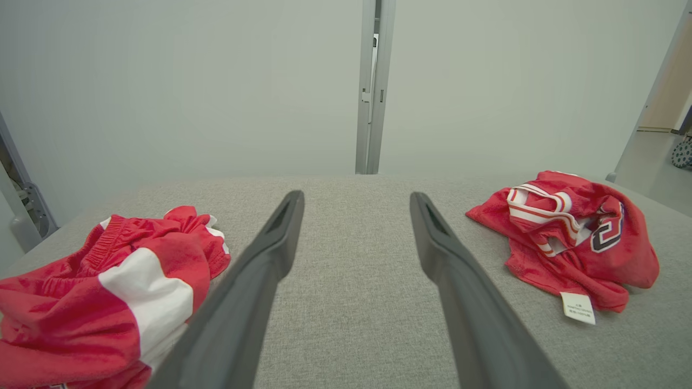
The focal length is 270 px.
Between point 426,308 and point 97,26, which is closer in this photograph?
point 426,308

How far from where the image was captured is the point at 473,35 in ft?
2.38

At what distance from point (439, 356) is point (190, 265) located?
0.23 metres

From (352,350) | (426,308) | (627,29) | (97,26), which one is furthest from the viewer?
(627,29)

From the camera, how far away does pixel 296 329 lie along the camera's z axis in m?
0.23

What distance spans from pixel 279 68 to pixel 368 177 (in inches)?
16.26

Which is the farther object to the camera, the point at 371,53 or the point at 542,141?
the point at 542,141

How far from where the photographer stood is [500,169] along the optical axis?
928 mm

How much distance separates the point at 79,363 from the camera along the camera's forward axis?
6.26 inches

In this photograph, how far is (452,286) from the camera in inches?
2.82

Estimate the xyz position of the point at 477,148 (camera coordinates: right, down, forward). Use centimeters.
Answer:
(44.1, -12.3, 88.1)

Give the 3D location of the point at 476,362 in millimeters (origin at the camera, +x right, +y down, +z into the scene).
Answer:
(29, 39, 57)

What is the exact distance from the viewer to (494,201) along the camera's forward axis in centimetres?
37.1

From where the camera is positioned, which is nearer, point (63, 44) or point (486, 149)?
point (63, 44)

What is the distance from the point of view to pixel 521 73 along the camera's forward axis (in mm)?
787

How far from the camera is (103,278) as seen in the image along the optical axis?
0.17 meters

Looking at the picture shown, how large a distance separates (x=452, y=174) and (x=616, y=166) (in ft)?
3.10

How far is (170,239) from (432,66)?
2.508 feet

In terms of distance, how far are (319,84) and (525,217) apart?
61.0 centimetres

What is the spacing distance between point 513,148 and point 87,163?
4.429ft

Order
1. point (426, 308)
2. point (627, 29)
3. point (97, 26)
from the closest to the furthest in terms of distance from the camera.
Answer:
point (426, 308), point (97, 26), point (627, 29)

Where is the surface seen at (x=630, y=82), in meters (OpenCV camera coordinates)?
(0.964, -0.348, 0.838)

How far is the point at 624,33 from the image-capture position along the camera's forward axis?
76.4 cm
